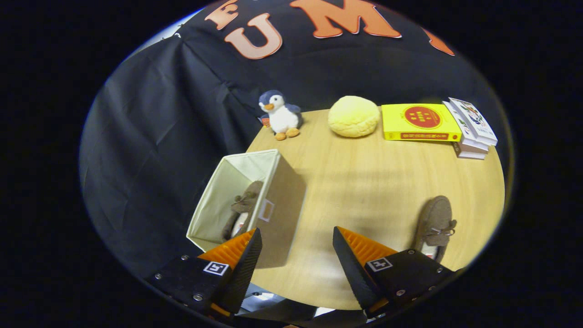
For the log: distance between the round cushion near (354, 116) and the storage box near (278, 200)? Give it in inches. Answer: Roughly 12.9 in in a straight line.
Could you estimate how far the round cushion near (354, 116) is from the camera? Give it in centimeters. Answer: Looks like 37.7 cm.
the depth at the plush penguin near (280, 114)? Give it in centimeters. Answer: I'd say 53.0 cm.
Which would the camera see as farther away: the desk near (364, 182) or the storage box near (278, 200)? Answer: The desk is the farther one.
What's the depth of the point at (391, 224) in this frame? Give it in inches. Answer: Somewhere near 10.1 in.
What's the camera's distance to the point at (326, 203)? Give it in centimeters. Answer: 35.8 cm, roughly.
